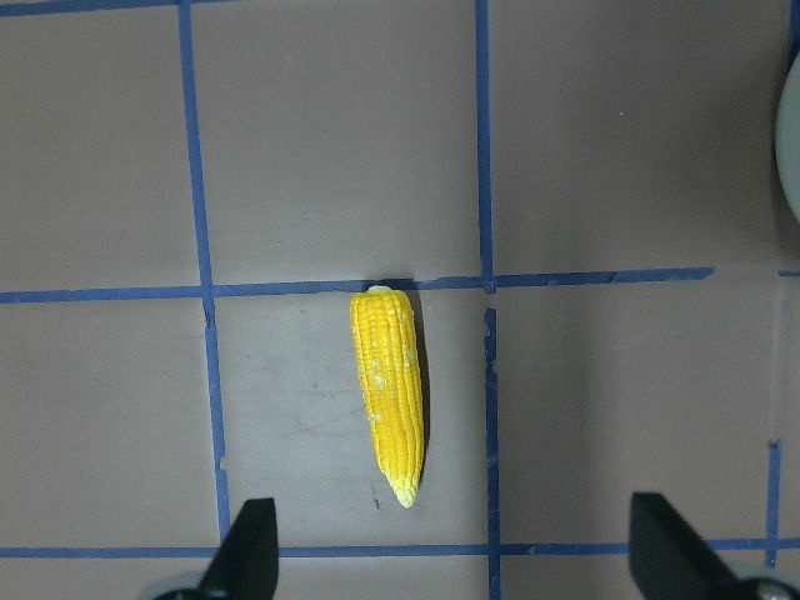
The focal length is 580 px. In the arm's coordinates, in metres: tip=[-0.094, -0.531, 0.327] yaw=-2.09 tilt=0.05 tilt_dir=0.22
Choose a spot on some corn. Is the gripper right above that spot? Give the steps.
Corn: at (381, 315)
Where the gripper would land: (434, 339)
Offset right in the image ≈ -0.040 m
Offset up in the image ≈ 0.026 m
Image right, in the arm's axes = (cos(yaw), sin(yaw)) = (cos(-2.09), sin(-2.09)) = (-0.496, -0.868)
Image up, in the arm's axes = (-sin(yaw), cos(yaw)) = (0.868, -0.496)
Move = offset right · image right + offset up · image up = -0.040 · (-0.496, -0.868) + 0.026 · (0.868, -0.496) = (0.042, 0.022) m
Goal = tip + move = (-0.094, -0.531) + (0.042, 0.022) = (-0.052, -0.509) m
Length of the move = √(0.042² + 0.022²) = 0.047 m
Lined up (within 0.02 m)? 0.047 ≥ 0.02, so no
